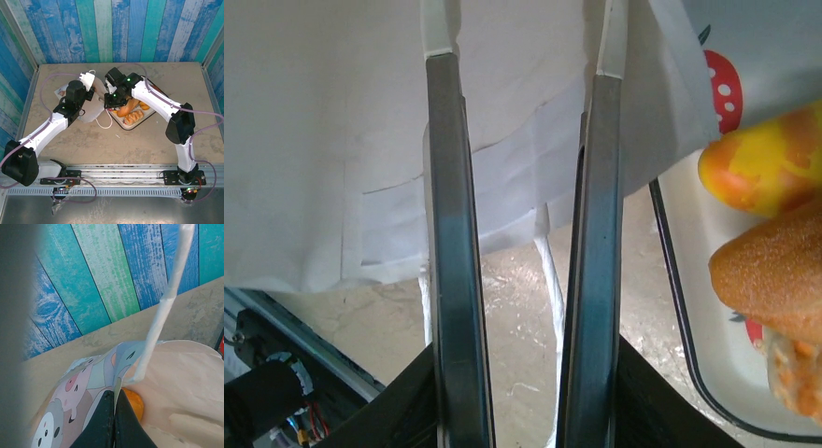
Along the gripper's pointing direction, the brown loaf at [775, 271] lies ahead of the fingertips by 5 centimeters.
The arm's lateral step to align the jaws with the brown loaf at [775, 271] is 9 centimeters right.
